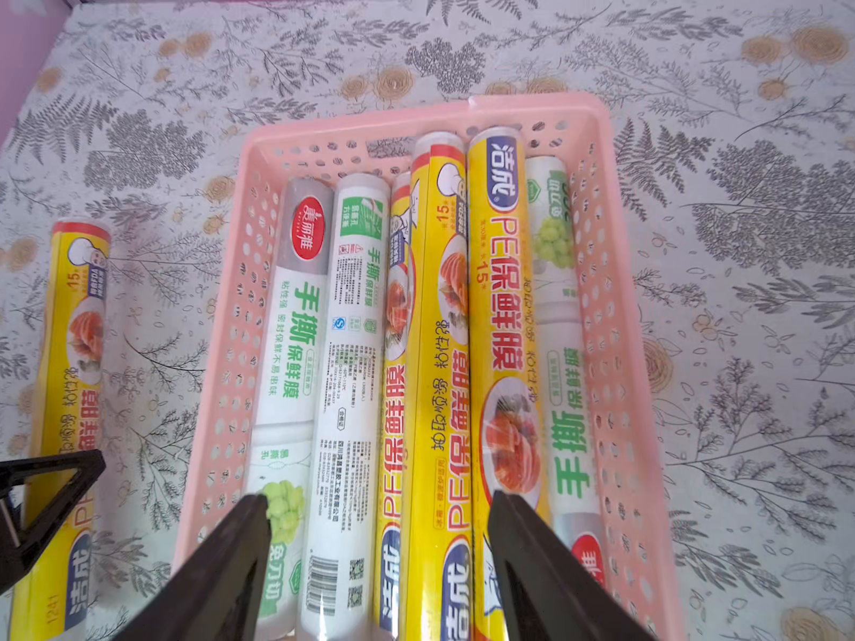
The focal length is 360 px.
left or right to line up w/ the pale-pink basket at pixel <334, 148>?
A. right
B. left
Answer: B. left
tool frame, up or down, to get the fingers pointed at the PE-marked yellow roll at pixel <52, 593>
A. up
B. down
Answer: B. down
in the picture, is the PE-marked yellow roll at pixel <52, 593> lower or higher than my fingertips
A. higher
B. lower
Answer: B. lower
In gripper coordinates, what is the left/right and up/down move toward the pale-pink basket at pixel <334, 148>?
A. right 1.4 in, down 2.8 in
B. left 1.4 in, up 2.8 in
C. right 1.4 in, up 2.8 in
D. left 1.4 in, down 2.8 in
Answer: B. left 1.4 in, up 2.8 in
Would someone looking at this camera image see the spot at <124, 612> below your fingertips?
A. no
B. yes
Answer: B. yes
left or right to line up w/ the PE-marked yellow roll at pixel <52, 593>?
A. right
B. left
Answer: B. left
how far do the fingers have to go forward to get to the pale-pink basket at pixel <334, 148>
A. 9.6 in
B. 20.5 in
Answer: A. 9.6 in
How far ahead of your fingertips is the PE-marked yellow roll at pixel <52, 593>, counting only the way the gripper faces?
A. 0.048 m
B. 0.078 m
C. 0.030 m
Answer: B. 0.078 m
